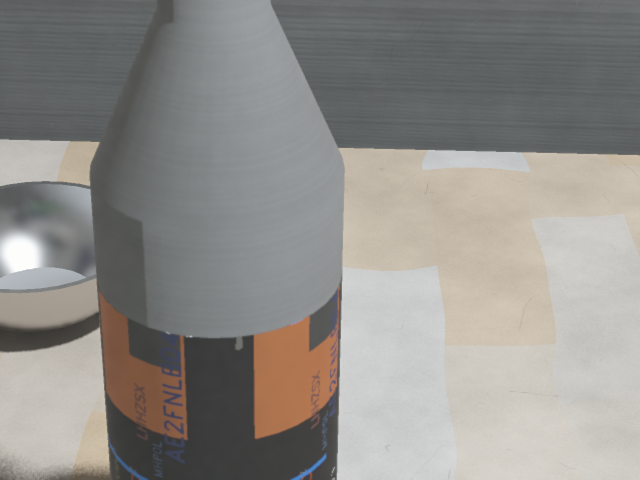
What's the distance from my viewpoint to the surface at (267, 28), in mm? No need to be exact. 426
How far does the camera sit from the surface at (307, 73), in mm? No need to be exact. 1033
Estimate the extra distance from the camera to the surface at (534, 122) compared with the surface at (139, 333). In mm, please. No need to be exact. 597
